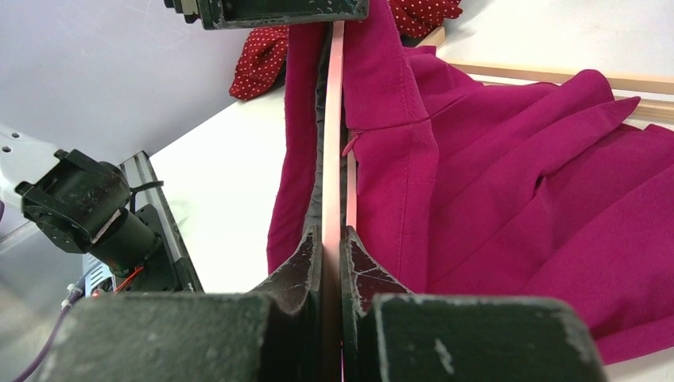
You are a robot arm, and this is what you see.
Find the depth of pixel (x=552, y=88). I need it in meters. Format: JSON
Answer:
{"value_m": 0.355}
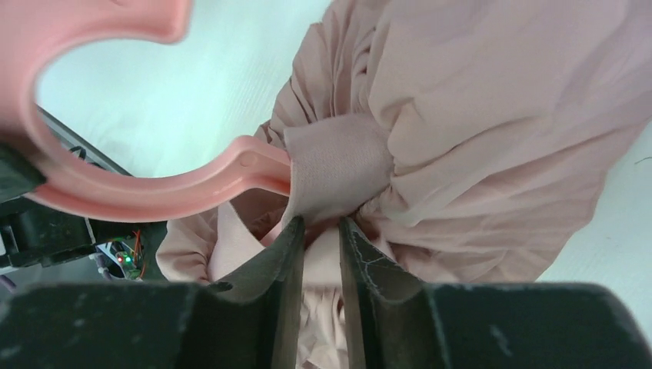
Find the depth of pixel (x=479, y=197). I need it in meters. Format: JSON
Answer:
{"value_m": 0.185}
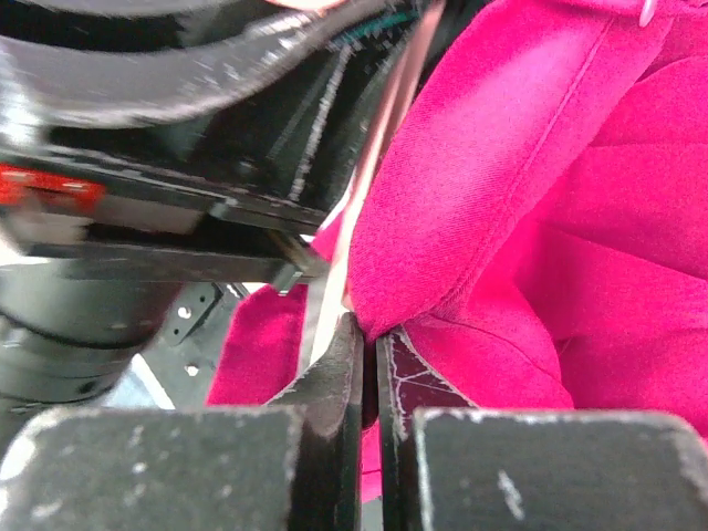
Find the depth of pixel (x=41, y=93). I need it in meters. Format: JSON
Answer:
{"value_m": 0.080}
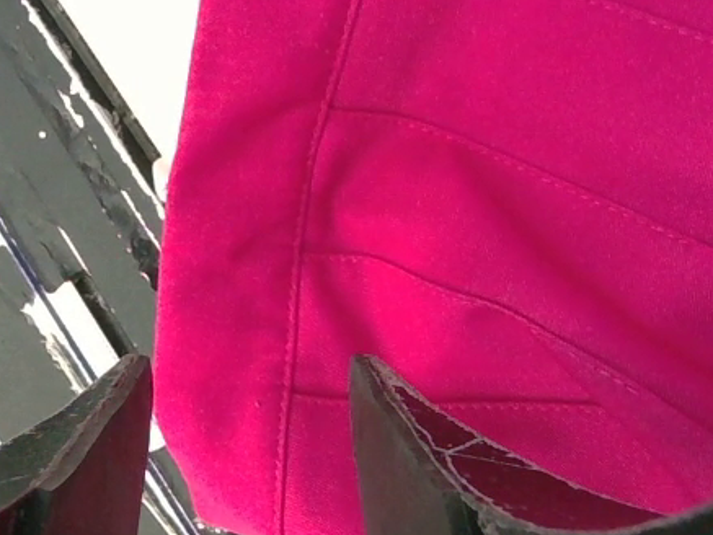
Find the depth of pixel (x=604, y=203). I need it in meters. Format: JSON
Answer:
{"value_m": 0.180}
